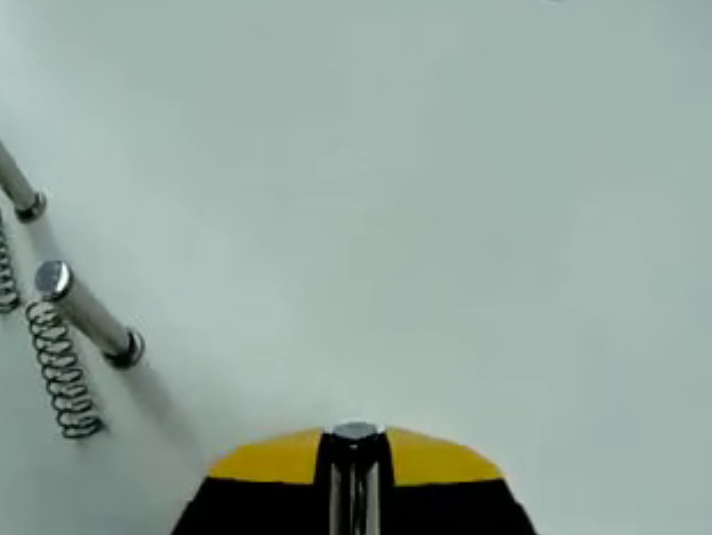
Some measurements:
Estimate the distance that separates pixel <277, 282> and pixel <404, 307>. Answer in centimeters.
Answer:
4.8
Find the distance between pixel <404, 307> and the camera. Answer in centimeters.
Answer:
18.0
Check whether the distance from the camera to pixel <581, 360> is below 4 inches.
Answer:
No
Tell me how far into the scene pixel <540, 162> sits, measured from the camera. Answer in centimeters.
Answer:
21.9
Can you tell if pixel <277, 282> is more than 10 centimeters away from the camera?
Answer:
Yes
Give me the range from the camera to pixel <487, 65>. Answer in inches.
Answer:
9.8
